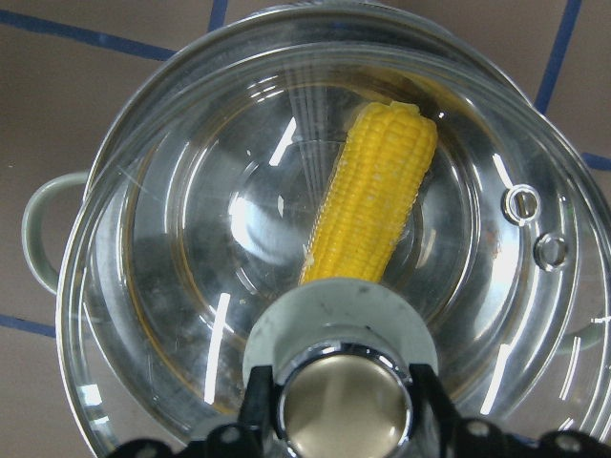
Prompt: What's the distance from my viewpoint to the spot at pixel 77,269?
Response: About 0.192 m.

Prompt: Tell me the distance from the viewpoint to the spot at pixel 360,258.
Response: Depth: 0.249 m.

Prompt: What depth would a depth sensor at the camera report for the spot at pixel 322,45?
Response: The spot at pixel 322,45 sits about 0.183 m away.

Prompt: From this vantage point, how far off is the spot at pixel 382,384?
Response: The spot at pixel 382,384 sits about 0.132 m away.

